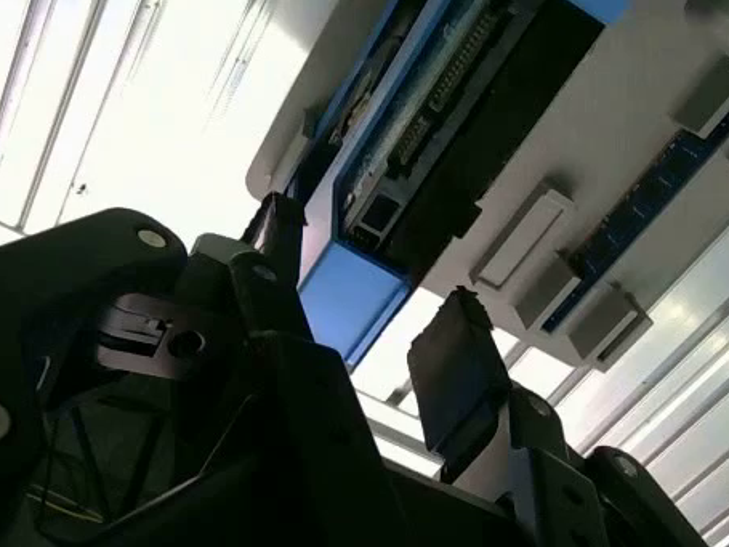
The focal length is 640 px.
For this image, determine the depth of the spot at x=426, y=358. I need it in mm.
The camera is 150 mm from the spot at x=426, y=358.

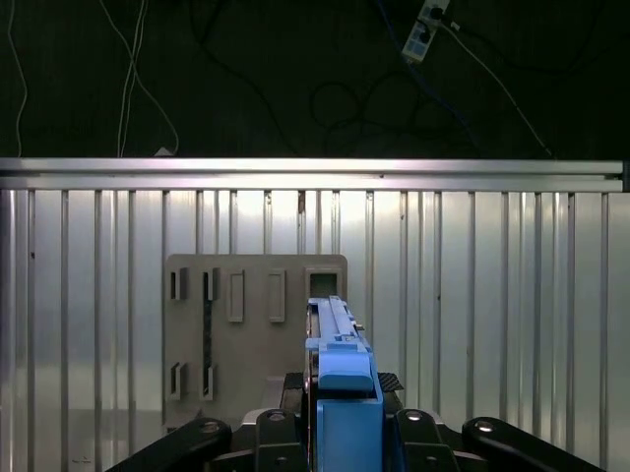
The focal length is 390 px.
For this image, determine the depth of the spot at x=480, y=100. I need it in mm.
The camera is 1285 mm from the spot at x=480, y=100.

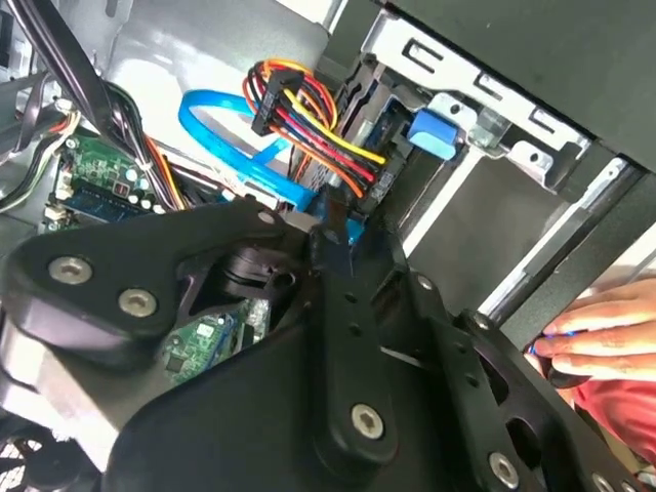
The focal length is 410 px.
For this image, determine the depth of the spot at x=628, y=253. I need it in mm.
The camera is 366 mm from the spot at x=628, y=253.

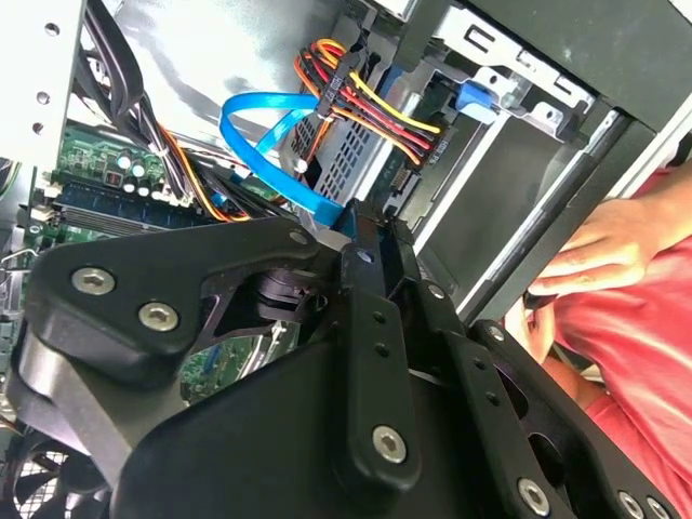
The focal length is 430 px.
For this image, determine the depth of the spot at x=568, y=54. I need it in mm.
The camera is 154 mm from the spot at x=568, y=54.

